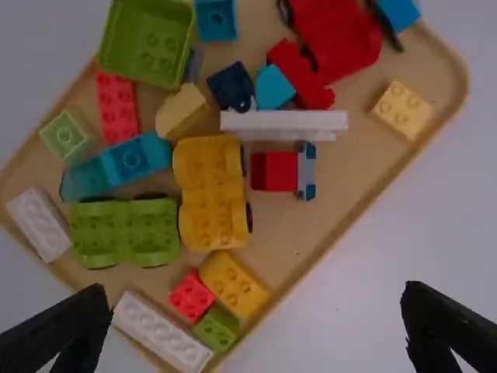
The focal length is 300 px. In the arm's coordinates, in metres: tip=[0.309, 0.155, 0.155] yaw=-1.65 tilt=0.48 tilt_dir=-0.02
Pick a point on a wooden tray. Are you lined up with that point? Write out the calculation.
Wooden tray: at (296, 232)
Going straight down, the gripper lands at: (263, 231)
Gap right in the image: about 0.030 m
Gap up in the image: about -0.002 m
Image right, in the arm's axes = (cos(yaw), sin(yaw)) = (cos(-1.65), sin(-1.65)) = (-0.079, -0.997)
Image up, in the arm's axes = (-sin(yaw), cos(yaw)) = (0.997, -0.079)
Move = gap right * image right + gap up * image up = 0.030 * (-0.079, -0.997) + (-0.002) * (0.997, -0.079) = (-0.004, -0.030) m
New position = tip + move = (0.309, 0.155) + (-0.004, -0.030) = (0.305, 0.125) m
Length of the move = sqrt((-0.004)^2 + (-0.030)^2) = 0.030 m
Lined up (within 0.02 m)? 0.030 >= 0.02, so no
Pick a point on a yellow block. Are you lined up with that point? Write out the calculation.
Yellow block: at (241, 291)
Going straight down, the gripper lands at: (263, 231)
Gap right in the image: about -0.019 m
Gap up in the image: about -0.051 m
Image right, in the arm's axes = (cos(yaw), sin(yaw)) = (cos(-1.65), sin(-1.65)) = (-0.079, -0.997)
Image up, in the arm's axes = (-sin(yaw), cos(yaw)) = (0.997, -0.079)
Move = gap right * image right + gap up * image up = -0.019 * (-0.079, -0.997) + (-0.051) * (0.997, -0.079) = (-0.049, 0.023) m
New position = tip + move = (0.309, 0.155) + (-0.049, 0.023) = (0.260, 0.178) m
Length of the move = sqrt((-0.049)^2 + 0.023^2) = 0.054 m
Lined up (within 0.02 m)? 0.054 >= 0.02, so no
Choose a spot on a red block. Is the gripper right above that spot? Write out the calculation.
Red block: at (116, 92)
Going straight down, the gripper lands at: (263, 231)
Gap right in the image: about -0.126 m
Gap up in the image: about 0.122 m
Image right, in the arm's axes = (cos(yaw), sin(yaw)) = (cos(-1.65), sin(-1.65)) = (-0.079, -0.997)
Image up, in the arm's axes = (-sin(yaw), cos(yaw)) = (0.997, -0.079)
Move = gap right * image right + gap up * image up = -0.126 * (-0.079, -0.997) + 0.122 * (0.997, -0.079) = (0.132, 0.116) m
New position = tip + move = (0.309, 0.155) + (0.132, 0.116) = (0.441, 0.271) m
Length of the move = sqrt(0.132^2 + 0.116^2) = 0.176 m
Lined up (within 0.02 m)? 0.176 >= 0.02, so no
